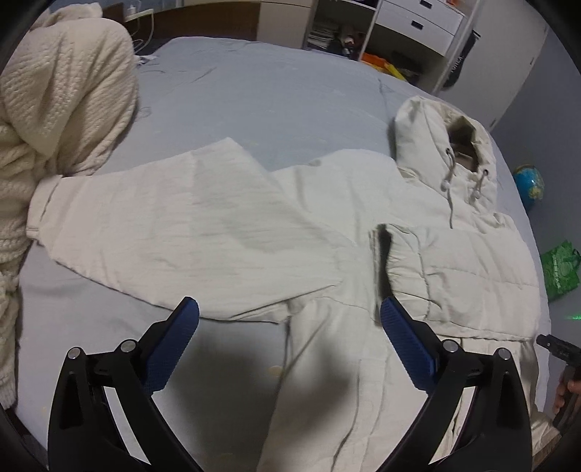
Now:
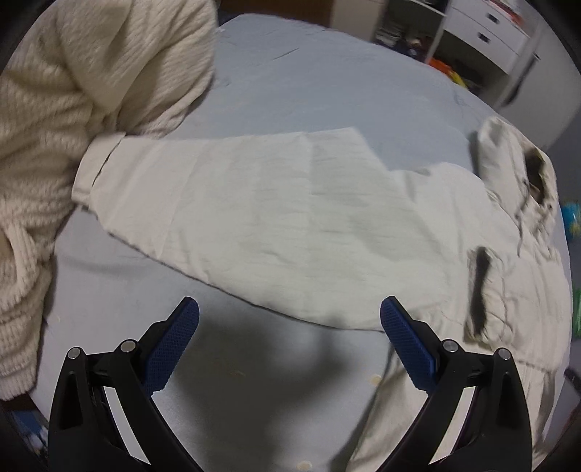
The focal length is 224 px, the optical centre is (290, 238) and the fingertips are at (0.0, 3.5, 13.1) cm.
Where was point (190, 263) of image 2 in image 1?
[108, 276]
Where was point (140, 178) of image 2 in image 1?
[74, 212]
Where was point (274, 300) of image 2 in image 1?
[165, 299]
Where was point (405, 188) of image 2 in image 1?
[295, 183]
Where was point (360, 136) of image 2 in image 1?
[235, 144]
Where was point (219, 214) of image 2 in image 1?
[126, 233]
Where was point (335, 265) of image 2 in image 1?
[213, 264]
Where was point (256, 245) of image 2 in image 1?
[151, 255]
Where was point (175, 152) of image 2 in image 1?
[98, 186]
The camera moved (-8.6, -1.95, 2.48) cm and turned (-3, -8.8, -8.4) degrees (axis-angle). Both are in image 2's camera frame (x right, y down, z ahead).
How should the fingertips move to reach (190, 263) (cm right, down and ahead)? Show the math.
Same point in image 1: (108, 276)
Lens distortion: too large to triangulate
Depth by eye ≈ 20.7 cm
Right of the camera ≈ -9.9 cm
Down from the camera ≈ 2.5 cm
From the fingertips = (right, down, depth) − fingertips = (-9.9, 2.5, 20.7) − (0.0, 3.5, 13.1) = (-9.9, -1.0, 7.6) cm
If I closed now, would that point be between the fingertips? no
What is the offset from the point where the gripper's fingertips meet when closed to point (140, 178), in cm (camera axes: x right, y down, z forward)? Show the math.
Same point in image 1: (74, 212)
Lens distortion: too large to triangulate
Depth by eye ≈ 23.6 cm
Right of the camera ≈ -19.5 cm
Down from the camera ≈ -7.8 cm
From the fingertips = (right, down, depth) − fingertips = (-19.5, -7.8, 23.6) − (0.0, 3.5, 13.1) = (-19.5, -11.3, 10.5) cm
If I closed now, would that point be between the fingertips? no
